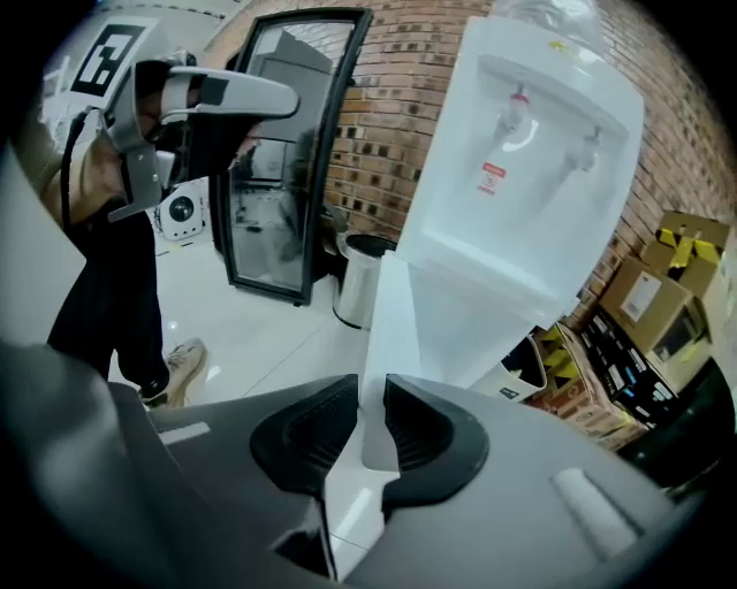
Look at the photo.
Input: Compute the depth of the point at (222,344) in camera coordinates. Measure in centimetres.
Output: Approximately 45.0 centimetres.
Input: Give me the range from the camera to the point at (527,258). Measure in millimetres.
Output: Approximately 210 millimetres.
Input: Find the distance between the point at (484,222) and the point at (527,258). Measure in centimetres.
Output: Approximately 8.9 centimetres.
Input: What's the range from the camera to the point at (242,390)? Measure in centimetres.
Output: Approximately 37.6 centimetres.
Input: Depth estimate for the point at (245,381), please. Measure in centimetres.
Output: Approximately 39.8 centimetres.
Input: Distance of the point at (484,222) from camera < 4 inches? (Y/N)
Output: N.
